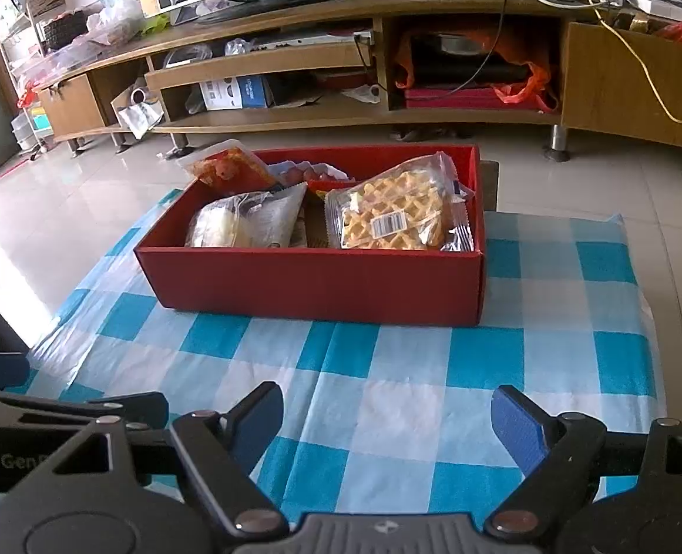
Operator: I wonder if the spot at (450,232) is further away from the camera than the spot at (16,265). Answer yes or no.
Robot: no
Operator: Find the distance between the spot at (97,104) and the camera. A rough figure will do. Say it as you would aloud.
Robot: fifty-three inches
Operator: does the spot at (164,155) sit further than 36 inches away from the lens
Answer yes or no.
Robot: yes
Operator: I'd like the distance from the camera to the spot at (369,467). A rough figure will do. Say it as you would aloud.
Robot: ten inches
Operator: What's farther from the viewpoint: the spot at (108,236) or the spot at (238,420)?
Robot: the spot at (108,236)
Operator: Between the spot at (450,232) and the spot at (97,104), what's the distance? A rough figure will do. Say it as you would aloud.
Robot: sixty-one inches
